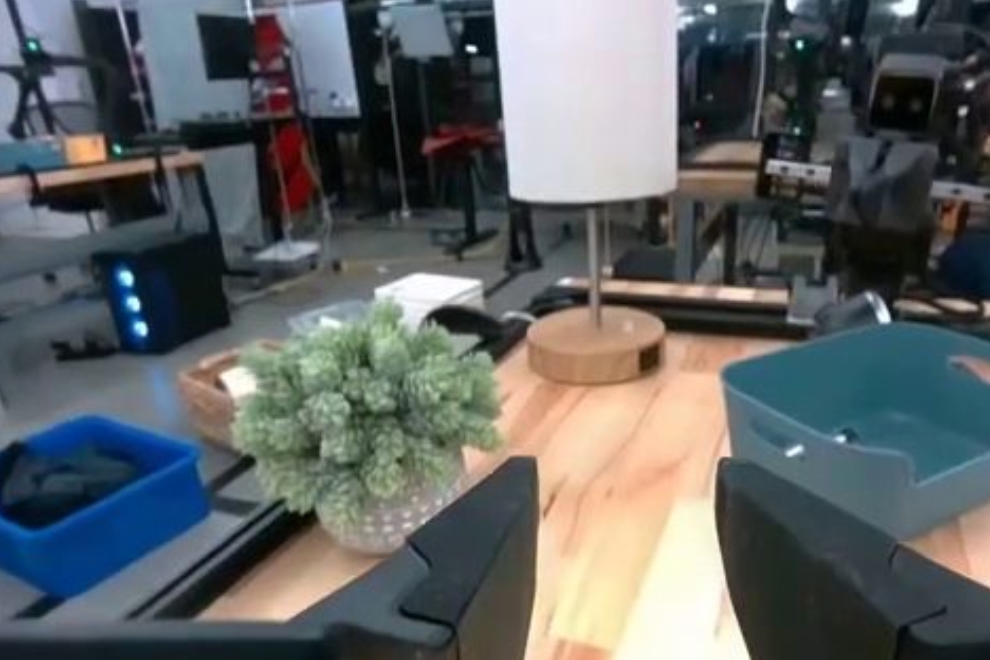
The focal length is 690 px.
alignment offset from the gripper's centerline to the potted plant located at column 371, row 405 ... Left: 11.4 centimetres; down: 8.5 centimetres
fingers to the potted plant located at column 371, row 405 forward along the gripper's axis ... 23.6 centimetres
